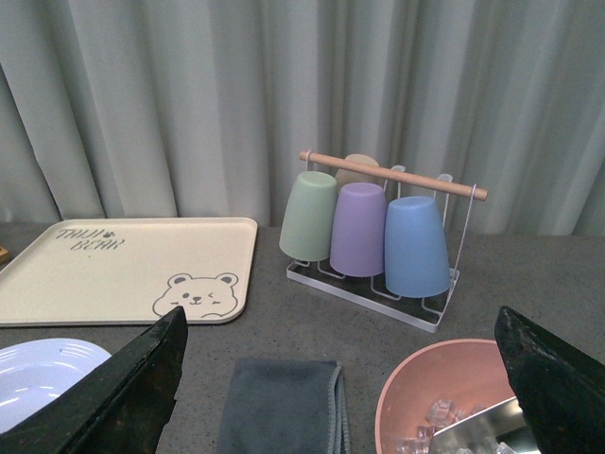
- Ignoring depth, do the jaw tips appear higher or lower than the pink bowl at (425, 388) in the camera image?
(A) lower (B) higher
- B
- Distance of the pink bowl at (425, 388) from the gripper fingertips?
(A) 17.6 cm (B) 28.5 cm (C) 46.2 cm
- B
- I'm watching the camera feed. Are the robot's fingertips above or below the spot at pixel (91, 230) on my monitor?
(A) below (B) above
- A
